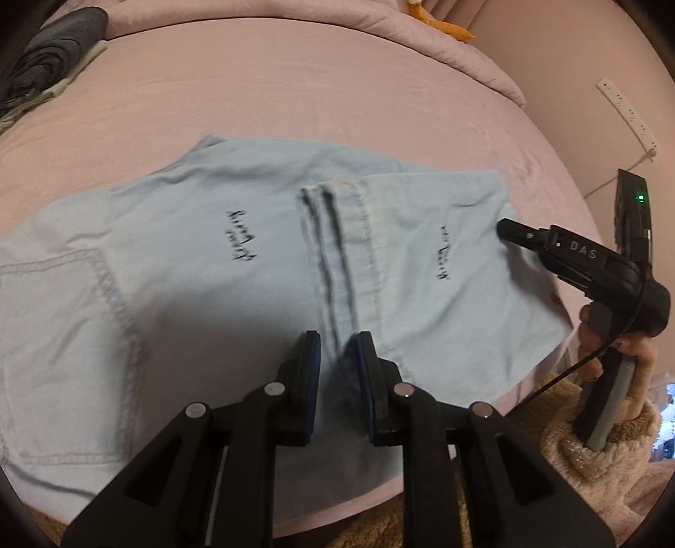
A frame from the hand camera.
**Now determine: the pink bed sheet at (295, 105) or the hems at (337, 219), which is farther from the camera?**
It would be the pink bed sheet.

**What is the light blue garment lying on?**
a pink bed cover

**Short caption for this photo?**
Folding a light blue garment with grippers on a bed

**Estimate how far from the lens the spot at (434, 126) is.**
Maybe 25.6 cm.

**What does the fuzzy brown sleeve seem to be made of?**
fleece or plush fabric

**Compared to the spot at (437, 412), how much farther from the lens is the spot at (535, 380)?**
Looks like 10.3 cm.

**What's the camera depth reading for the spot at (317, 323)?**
Its depth is about 12.2 cm.

